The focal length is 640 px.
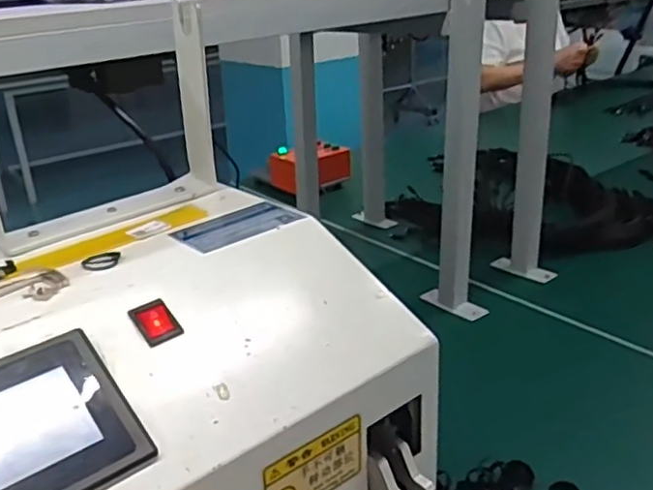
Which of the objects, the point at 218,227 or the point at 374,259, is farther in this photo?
the point at 374,259

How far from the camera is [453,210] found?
34.92 inches

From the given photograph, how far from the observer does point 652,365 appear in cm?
83.5

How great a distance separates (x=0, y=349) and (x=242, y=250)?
18.1cm

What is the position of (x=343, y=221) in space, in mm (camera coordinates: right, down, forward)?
(33, -46, 1257)

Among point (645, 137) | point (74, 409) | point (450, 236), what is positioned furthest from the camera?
point (645, 137)

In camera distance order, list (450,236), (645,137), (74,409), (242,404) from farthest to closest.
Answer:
(645,137) → (450,236) → (242,404) → (74,409)

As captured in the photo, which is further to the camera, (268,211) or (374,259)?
(374,259)

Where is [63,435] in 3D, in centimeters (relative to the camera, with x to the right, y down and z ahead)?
(-14.3, 10.3, 33.7)

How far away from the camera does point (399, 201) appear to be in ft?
4.203

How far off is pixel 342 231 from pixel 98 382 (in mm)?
845

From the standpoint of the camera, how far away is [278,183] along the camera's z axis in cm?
137.1

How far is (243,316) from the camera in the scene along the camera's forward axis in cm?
43.4

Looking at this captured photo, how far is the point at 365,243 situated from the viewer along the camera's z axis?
45.30 inches

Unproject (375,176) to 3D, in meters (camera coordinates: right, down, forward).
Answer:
(0.090, -0.127, 1.215)

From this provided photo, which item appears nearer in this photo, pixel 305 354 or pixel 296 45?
pixel 305 354

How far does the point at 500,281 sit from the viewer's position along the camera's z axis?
1061 mm

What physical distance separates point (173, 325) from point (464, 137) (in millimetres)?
541

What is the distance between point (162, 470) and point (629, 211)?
3.303 ft

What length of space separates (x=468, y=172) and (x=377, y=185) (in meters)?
0.373

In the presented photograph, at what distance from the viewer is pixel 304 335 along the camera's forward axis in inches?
17.04

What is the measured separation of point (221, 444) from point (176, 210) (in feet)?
0.797

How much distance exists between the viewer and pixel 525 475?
2.092 ft
